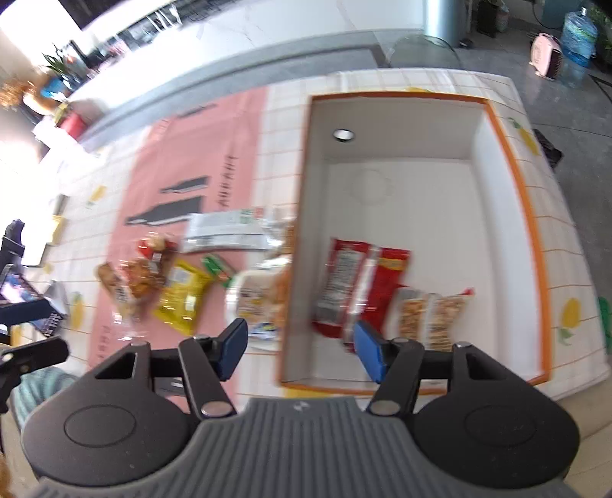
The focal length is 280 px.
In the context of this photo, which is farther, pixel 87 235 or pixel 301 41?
pixel 301 41

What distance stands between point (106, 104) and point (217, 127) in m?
1.900

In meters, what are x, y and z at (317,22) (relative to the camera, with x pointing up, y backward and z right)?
(1.323, -1.202, 0.085)

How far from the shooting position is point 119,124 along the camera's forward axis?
1448 millimetres

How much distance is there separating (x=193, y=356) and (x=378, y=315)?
244 mm

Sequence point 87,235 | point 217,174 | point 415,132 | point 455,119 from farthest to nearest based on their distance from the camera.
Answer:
point 87,235
point 217,174
point 415,132
point 455,119

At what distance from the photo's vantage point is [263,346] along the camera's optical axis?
32.0cm

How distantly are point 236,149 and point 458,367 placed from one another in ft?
1.528

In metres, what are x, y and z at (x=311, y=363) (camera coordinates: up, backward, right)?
(-0.111, -0.289, 0.009)

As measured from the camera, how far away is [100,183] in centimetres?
53.7

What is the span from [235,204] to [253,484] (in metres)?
0.400

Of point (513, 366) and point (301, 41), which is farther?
point (301, 41)

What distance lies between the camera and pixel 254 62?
130.0cm

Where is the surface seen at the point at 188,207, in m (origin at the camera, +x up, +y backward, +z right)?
(0.081, -0.429, -0.182)

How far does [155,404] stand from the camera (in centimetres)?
5.3

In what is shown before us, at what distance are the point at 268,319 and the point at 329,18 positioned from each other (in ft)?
5.486

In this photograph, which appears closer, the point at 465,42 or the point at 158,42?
the point at 465,42

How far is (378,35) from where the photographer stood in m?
1.199

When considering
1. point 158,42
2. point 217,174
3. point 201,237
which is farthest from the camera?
point 158,42

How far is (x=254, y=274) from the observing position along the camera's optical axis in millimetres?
290

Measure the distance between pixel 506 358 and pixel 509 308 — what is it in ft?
0.172

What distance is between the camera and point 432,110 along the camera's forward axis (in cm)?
28.3

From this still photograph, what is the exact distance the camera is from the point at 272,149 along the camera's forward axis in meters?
0.433
